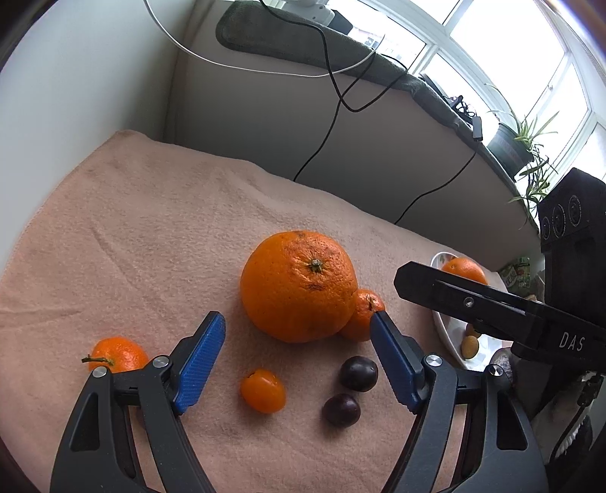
> Does the large rough-skinned orange seen at (297, 281) have a width larger than 9 cm?
No
> depth from camera for the large rough-skinned orange seen at (297, 281)
Measure in cm. Leave out the unit.
12.1
